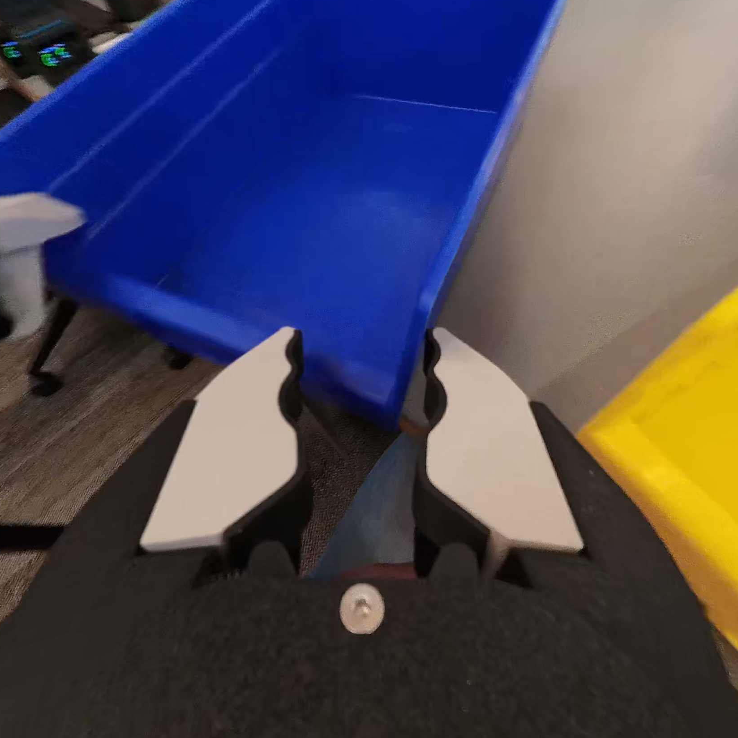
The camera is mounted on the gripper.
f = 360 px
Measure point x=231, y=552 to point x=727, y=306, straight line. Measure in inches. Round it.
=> The actual distance between point x=231, y=552 and point x=727, y=306 is close to 5 in.
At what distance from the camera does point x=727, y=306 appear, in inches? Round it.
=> The distance between the lens and point x=727, y=306 is 4 in.
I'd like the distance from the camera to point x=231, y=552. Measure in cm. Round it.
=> Point x=231, y=552 lies at roughly 6 cm from the camera.
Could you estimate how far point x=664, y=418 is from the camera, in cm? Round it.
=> Measured from the camera, point x=664, y=418 is 17 cm away.
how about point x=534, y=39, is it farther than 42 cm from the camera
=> no
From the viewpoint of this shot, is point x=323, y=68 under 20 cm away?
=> no
